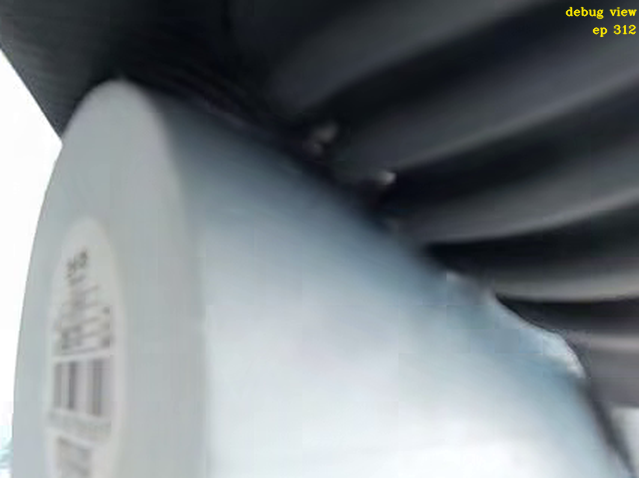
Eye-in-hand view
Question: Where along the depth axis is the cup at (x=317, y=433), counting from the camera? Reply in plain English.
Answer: Maybe 5.2 cm.

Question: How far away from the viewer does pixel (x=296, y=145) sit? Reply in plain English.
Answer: It's roughly 7.1 cm from the lens.

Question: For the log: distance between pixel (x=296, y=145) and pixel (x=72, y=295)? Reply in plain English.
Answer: It comes to 4.4 cm.

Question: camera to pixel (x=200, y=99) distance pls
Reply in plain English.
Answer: Around 6.8 cm.

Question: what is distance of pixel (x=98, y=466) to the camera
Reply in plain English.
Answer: 6.0 cm or so.

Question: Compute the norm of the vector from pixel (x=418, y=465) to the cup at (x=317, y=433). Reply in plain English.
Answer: The distance is about 1.7 cm.

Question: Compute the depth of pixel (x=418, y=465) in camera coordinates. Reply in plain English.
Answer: It's roughly 5.9 cm from the lens.

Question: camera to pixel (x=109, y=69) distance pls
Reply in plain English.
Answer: The camera is 7.3 cm from pixel (x=109, y=69).

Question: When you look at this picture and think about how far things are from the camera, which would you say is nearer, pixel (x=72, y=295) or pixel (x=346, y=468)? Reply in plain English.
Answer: The closer one is pixel (x=346, y=468).

